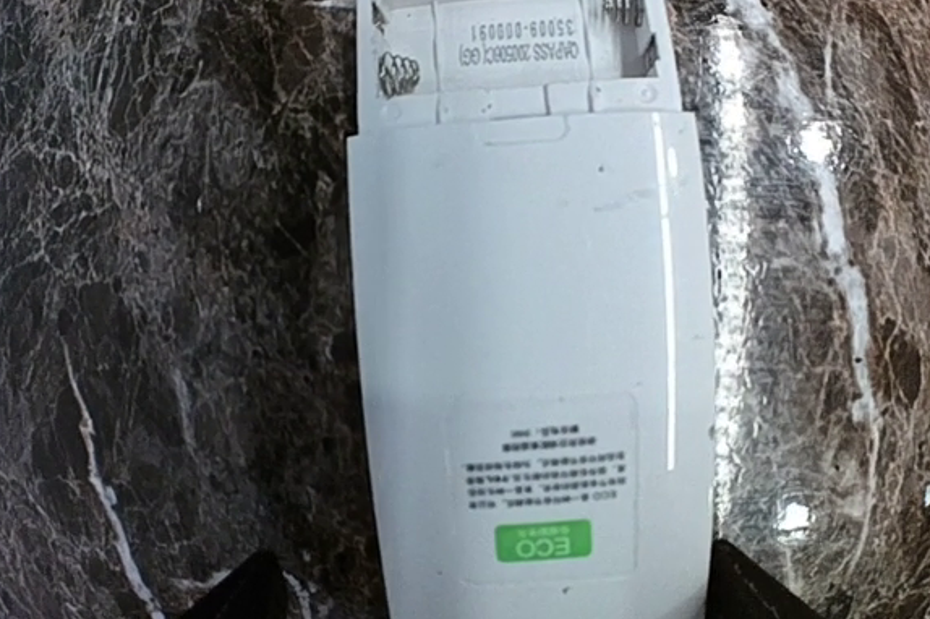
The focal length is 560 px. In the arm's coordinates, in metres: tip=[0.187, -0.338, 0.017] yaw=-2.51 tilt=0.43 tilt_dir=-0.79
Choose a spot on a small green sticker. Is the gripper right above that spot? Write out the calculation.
Small green sticker: pixel (561, 540)
Spot straight below the gripper: (493, 581)
Error right in the image ~ 0.012 m
Error up in the image ~ 0.015 m
Image right, in the arm's axes = (cos(yaw), sin(yaw)) = (cos(-2.51), sin(-2.51)) = (-0.807, -0.590)
Image up, in the arm's axes = (-sin(yaw), cos(yaw)) = (0.590, -0.807)
Move = error right * image right + error up * image up = 0.012 * (-0.807, -0.590) + 0.015 * (0.590, -0.807) = (-0.001, -0.019) m
Goal = tip + move = (0.187, -0.338) + (-0.001, -0.019) = (0.186, -0.357) m
Length of the move = sqrt((-0.001)**2 + (-0.019)**2) = 0.019 m
Lined up (within 0.02 m)? 0.019 < 0.02, so yes
